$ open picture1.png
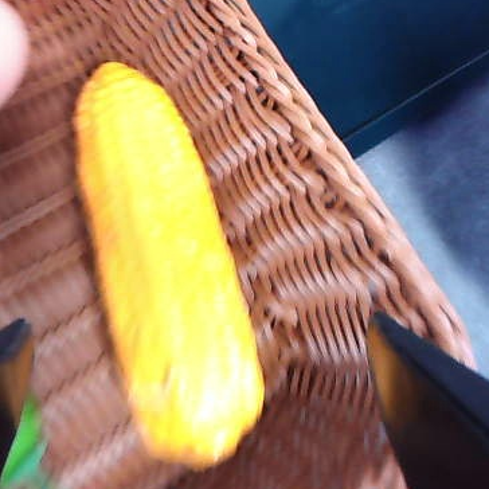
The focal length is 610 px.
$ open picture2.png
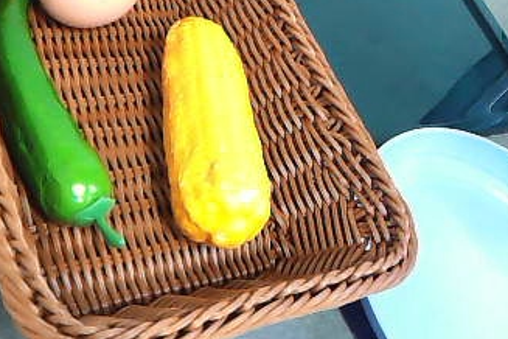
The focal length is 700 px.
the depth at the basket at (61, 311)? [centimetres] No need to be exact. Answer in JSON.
{"estimate_cm": 24}
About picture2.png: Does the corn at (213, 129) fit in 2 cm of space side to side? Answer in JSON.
{"estimate": false}
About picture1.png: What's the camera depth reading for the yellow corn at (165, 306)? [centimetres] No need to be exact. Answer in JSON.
{"estimate_cm": 19}
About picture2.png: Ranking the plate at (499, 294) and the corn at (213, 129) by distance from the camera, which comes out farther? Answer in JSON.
{"estimate": "plate"}
